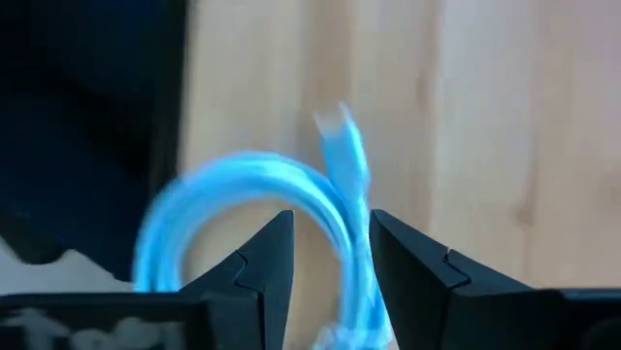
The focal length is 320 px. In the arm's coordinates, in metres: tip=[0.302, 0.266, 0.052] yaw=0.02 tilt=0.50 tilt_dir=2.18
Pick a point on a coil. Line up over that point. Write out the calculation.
Coil: pixel (352, 243)
Going straight down, the gripper lands at: (358, 217)
Gap right in the picture ≈ -0.002 m
Gap up in the picture ≈ -0.012 m
Picture right, in the arm's axes = (cos(yaw), sin(yaw)) = (cos(0.02), sin(0.02)) = (1.000, 0.020)
Picture up, in the arm's axes = (-sin(yaw), cos(yaw)) = (-0.020, 1.000)
Move = gap right · picture right + gap up · picture up = -0.002 · (1.000, 0.020) + (-0.012) · (-0.020, 1.000) = (-0.002, -0.012) m
Goal = tip + move = (0.302, 0.266) + (-0.002, -0.012) = (0.300, 0.254) m
Distance to move = √((-0.002)² + (-0.012)²) = 0.012 m
Lined up to begin with (within 0.02 m)? 0.012 < 0.02, so yes
